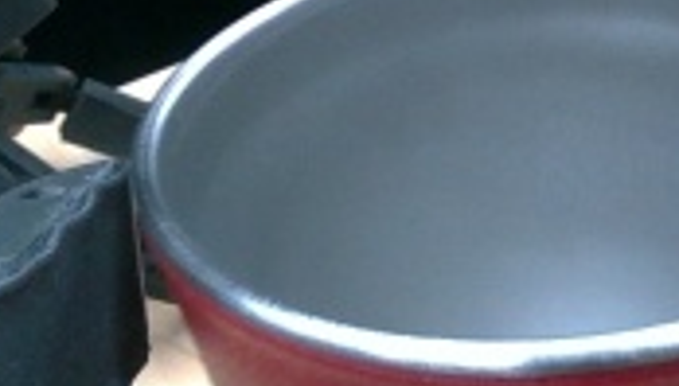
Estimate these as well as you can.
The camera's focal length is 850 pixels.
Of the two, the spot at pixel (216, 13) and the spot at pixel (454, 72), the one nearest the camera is the spot at pixel (454, 72).
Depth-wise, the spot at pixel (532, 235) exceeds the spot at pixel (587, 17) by 0.020 metres.
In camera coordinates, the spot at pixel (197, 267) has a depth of 0.073 metres.
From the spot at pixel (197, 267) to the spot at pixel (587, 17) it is 0.070 metres.
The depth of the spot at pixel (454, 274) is 0.137 metres.
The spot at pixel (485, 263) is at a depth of 0.138 metres.
